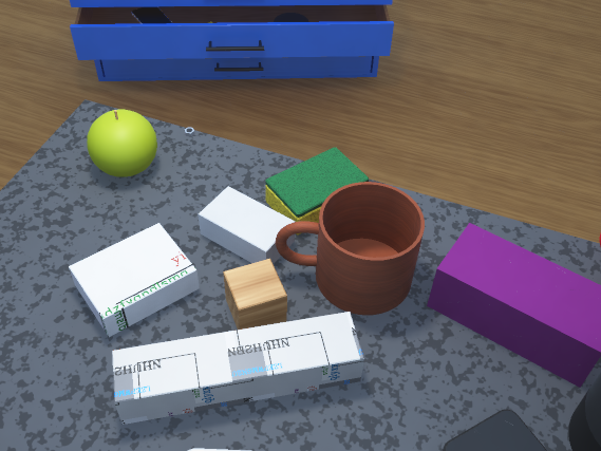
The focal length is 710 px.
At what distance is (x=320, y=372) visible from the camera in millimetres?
554

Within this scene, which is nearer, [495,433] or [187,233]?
[495,433]

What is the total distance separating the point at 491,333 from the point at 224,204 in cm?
26.6

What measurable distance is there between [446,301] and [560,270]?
9.7cm

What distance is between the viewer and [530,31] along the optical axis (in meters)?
2.475

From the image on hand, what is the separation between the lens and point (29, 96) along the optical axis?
2172 millimetres

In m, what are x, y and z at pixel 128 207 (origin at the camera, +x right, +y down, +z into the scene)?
(-0.169, -0.018, 0.702)

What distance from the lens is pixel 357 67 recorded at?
87.87 inches

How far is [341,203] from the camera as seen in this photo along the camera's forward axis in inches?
24.83

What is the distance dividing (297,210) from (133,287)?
0.164m

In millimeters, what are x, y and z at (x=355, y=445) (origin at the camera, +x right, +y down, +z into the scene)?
(42, 168, 544)

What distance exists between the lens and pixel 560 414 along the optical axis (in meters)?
0.565

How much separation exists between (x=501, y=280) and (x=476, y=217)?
5.18 inches

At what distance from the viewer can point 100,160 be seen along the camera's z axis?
0.693 metres

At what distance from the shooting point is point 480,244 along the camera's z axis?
610 mm

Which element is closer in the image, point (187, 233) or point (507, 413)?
point (507, 413)
